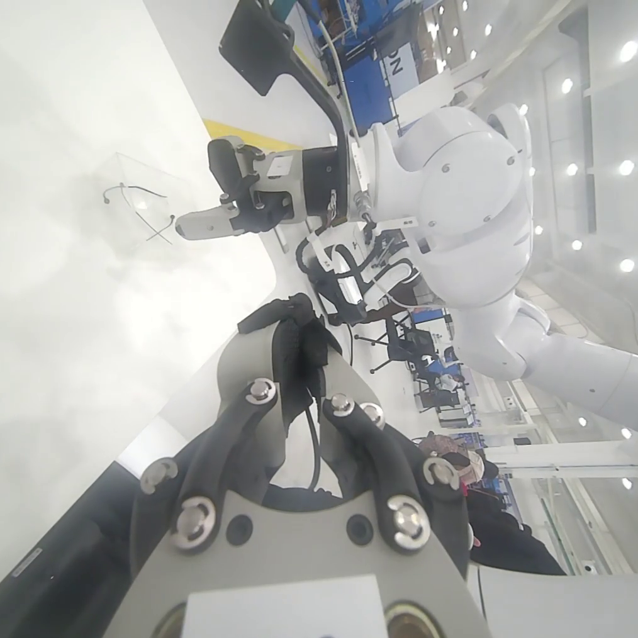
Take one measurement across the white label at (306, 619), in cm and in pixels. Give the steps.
Actual size: about 3.3 cm
Edge pixels: (185, 619), (384, 619)
Size in pixels = 384 - 185 = 199 px
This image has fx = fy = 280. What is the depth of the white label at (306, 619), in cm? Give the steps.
Distance from the camera = focal length * actual size / size in pixels = 280 * 3.3 / 199 = 4.6 cm
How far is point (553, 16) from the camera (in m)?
4.052
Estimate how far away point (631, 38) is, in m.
3.526
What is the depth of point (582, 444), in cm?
465.6
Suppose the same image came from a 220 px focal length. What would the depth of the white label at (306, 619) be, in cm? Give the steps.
Distance from the camera = focal length * actual size / size in pixels = 220 * 3.3 / 199 = 3.6 cm
